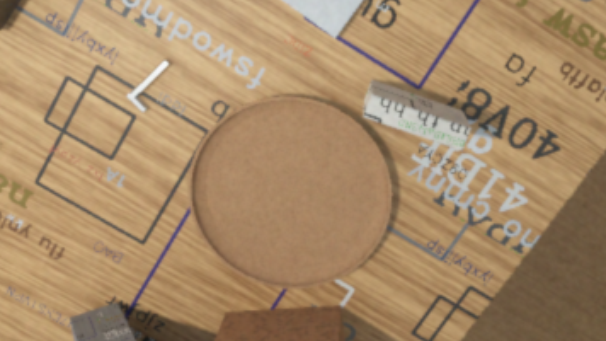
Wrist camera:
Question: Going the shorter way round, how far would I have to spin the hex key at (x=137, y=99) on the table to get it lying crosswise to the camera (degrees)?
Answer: 44

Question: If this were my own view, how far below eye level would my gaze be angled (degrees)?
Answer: 69

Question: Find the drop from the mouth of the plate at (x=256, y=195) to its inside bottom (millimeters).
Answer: 8

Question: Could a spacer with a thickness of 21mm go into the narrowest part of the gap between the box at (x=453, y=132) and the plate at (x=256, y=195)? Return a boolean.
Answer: False

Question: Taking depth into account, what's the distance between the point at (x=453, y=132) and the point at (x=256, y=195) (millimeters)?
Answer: 142

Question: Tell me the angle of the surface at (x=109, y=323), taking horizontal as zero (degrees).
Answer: 90

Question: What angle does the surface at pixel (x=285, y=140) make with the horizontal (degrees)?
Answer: 0

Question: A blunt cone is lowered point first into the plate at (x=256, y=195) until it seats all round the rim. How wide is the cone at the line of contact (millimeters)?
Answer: 129

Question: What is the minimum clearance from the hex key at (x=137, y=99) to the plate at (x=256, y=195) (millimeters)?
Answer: 42

